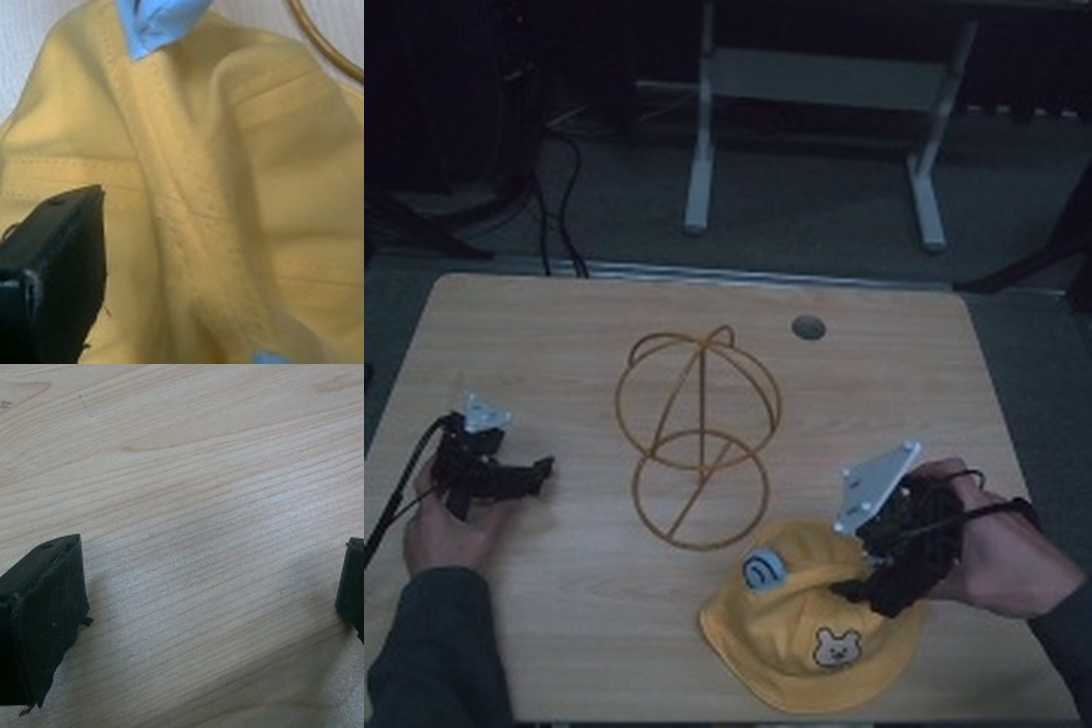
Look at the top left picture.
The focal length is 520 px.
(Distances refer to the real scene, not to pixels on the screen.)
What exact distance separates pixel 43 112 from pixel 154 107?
2.70 inches

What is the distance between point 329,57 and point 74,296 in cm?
21.2

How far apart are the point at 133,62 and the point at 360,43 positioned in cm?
18.3

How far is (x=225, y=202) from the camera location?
0.104 m

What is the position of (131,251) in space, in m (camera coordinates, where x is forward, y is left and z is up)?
(0.127, 0.012, -0.017)

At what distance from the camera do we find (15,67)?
249mm

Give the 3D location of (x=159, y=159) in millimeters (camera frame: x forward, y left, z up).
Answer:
(110, 5, 5)

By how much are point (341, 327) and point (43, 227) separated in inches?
4.64

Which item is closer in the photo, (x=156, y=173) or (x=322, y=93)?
(x=156, y=173)

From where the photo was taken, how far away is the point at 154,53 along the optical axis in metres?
0.113

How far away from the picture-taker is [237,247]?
0.100m

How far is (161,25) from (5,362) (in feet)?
0.272

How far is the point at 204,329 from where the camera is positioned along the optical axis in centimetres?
10.7

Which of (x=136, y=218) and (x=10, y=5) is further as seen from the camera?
(x=10, y=5)

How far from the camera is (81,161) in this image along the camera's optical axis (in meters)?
0.147

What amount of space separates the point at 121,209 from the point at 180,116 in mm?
39

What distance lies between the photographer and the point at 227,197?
0.342 ft

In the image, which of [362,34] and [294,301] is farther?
[362,34]

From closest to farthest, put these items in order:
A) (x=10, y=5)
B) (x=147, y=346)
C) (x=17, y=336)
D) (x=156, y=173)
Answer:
(x=17, y=336) → (x=156, y=173) → (x=147, y=346) → (x=10, y=5)

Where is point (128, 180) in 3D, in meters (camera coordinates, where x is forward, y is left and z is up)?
(0.133, 0.013, 0.000)

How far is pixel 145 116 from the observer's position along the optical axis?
0.353 ft

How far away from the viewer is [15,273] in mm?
69

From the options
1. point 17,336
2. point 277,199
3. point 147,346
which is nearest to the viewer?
point 17,336
